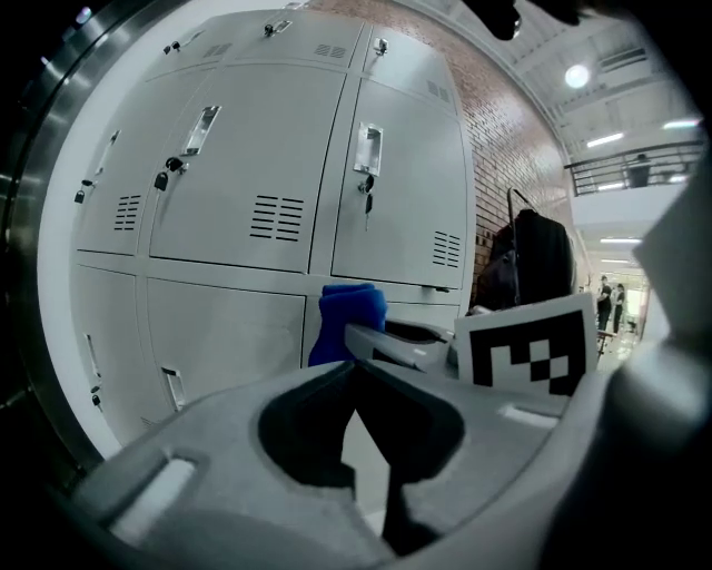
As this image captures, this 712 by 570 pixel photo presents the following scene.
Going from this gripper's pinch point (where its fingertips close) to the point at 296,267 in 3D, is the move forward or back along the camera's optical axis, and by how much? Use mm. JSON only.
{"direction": "forward", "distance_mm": 114}

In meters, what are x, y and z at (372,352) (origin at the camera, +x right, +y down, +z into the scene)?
(0.013, 0.054, 0.126)

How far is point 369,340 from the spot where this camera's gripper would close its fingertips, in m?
0.02

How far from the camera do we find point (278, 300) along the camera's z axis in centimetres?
22.0

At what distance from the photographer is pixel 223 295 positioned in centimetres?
19.8

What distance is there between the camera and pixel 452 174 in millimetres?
286

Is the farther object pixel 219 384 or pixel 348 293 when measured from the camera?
pixel 219 384

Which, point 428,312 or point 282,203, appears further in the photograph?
point 428,312

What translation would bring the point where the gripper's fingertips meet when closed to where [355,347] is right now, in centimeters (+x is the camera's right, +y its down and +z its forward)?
(-0.9, 0.6, 3.8)

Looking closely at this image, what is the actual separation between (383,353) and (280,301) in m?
0.17

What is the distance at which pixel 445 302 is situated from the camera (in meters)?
0.30

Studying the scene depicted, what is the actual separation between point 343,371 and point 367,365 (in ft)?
0.05

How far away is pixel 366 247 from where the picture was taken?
249 mm

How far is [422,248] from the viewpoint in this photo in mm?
276

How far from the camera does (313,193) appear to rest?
22.0 cm

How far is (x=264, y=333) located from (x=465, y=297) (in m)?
0.38

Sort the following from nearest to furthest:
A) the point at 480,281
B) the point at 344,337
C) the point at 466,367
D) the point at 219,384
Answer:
the point at 466,367
the point at 344,337
the point at 219,384
the point at 480,281

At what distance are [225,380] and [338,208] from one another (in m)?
0.32

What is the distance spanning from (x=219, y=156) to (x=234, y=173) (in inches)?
1.76

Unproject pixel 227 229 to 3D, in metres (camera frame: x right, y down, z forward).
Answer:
(-0.177, -0.073, 0.193)

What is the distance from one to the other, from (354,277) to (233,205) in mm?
205

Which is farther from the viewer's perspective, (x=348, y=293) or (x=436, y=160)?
(x=436, y=160)

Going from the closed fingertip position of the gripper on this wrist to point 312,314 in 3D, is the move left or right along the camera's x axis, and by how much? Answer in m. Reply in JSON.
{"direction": "left", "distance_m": 0.071}

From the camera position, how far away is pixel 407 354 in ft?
0.33

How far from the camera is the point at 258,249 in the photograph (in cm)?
20.8

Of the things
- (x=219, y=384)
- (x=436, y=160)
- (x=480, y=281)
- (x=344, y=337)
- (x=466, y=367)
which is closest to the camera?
(x=466, y=367)

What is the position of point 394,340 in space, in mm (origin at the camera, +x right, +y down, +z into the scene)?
(31, 46, 129)
